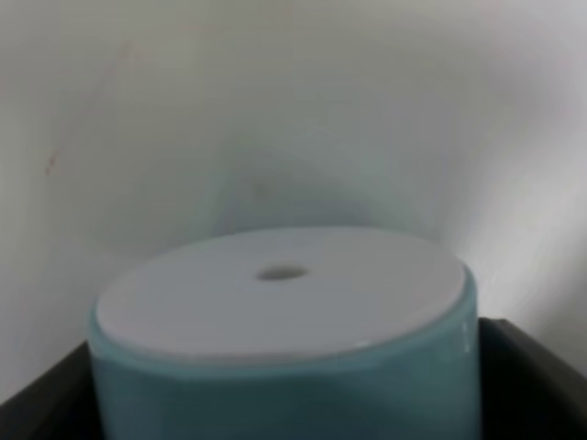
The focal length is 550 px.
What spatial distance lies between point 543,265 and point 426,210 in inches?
1.33

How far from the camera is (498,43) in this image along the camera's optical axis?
130 mm

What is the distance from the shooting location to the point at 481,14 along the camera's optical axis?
129 millimetres

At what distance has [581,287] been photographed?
14.5 cm

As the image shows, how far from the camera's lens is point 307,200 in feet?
0.457

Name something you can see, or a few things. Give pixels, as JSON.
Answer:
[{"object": "sharpener", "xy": [284, 368]}]

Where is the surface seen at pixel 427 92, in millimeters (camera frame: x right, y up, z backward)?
(33, 31, -133)

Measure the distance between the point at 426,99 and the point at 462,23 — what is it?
19 mm

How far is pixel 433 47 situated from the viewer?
0.428ft

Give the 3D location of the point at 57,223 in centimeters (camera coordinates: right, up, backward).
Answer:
(-5.9, 0.0, -14.1)

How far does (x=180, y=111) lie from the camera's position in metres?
0.133

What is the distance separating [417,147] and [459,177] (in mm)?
13

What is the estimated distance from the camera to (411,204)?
14.0 centimetres

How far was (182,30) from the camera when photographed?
129 mm

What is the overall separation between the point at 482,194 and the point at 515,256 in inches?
0.73
